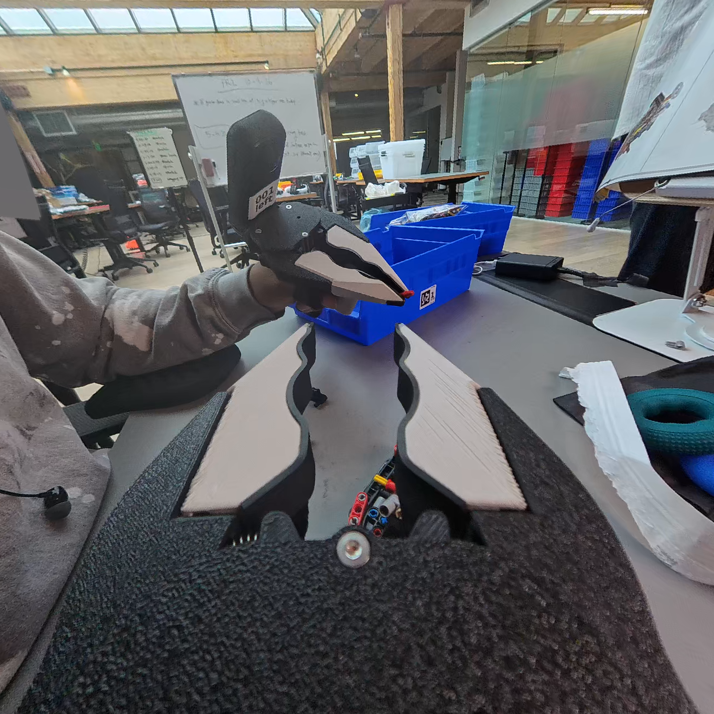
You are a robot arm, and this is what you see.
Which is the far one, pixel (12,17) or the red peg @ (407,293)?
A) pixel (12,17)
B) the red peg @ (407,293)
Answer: A
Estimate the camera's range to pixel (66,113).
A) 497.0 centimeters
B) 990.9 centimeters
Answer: A
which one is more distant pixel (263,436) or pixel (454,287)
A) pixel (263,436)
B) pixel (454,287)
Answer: B
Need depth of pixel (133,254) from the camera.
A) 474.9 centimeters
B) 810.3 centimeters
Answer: A
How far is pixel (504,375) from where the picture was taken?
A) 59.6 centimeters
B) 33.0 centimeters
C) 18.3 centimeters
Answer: B
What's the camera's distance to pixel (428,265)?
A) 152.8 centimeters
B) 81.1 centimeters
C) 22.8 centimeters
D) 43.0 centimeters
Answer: D
